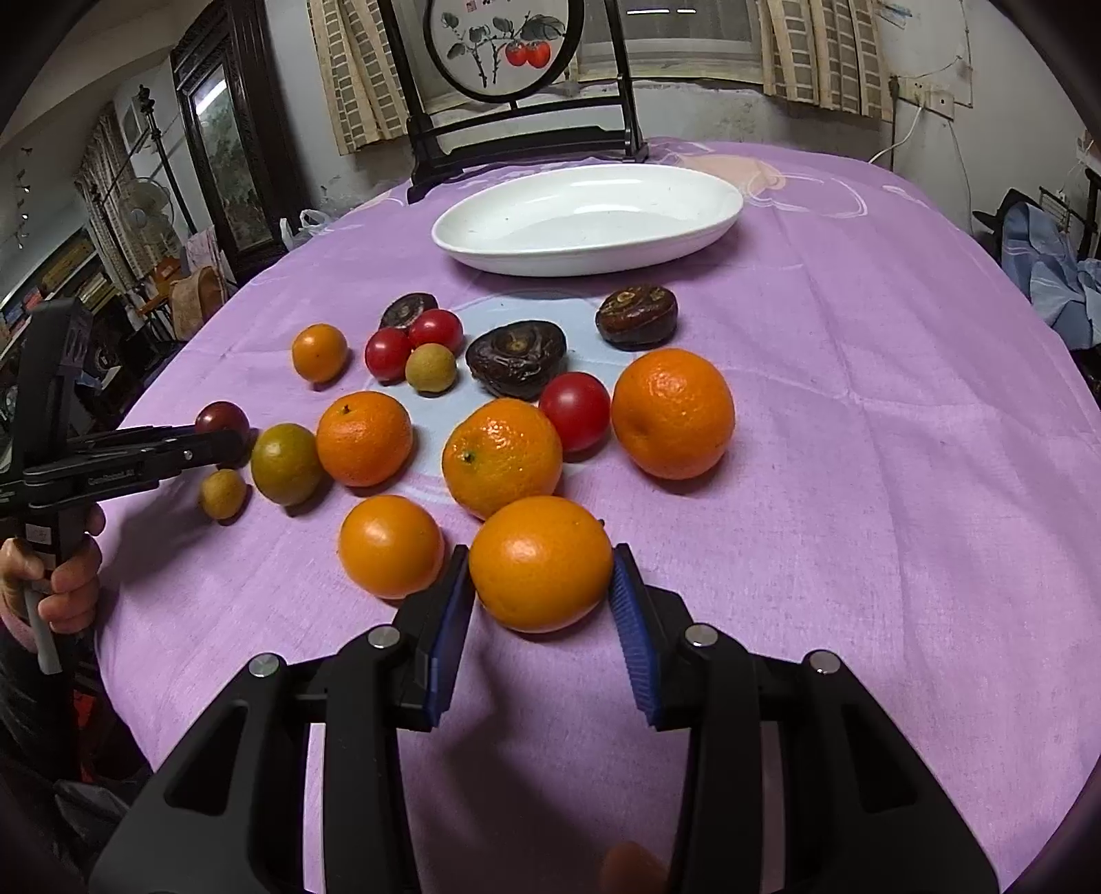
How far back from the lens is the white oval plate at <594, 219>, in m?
0.325 m
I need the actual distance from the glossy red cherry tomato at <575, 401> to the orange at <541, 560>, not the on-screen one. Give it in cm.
6.8 cm
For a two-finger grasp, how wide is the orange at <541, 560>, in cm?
3.7 cm
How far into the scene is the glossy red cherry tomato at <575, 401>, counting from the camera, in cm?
15.2 cm
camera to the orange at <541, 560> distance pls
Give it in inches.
3.9 in
